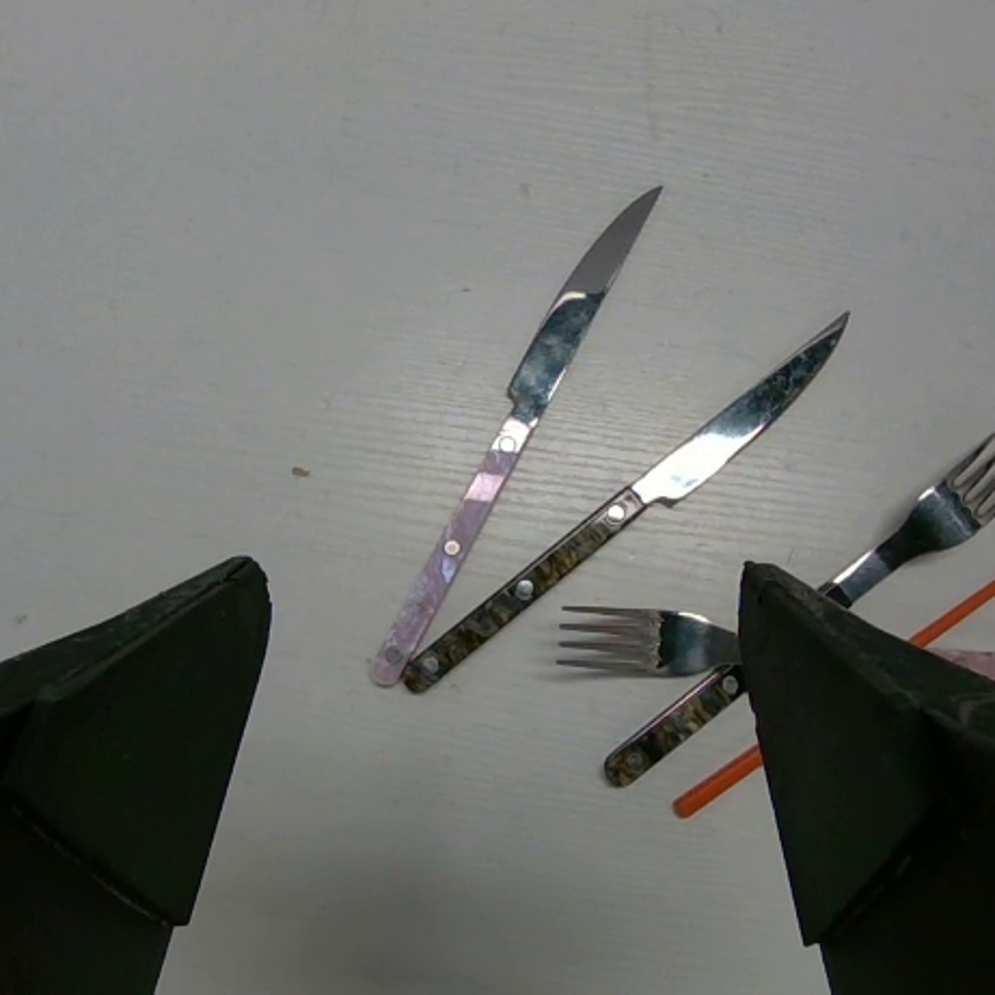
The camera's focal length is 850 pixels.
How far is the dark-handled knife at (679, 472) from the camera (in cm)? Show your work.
Physical span ≈ 21.9 cm
Edge pixels: (408, 688), (832, 351)
Apparent span = √((832 - 408)² + (688 - 351)²) = 542 px
Depth = focal length · physical span / apparent span = 850 · 21.9 / 542 = 34.3 cm
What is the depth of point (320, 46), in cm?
37.0
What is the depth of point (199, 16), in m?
0.371
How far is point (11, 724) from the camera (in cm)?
7.8
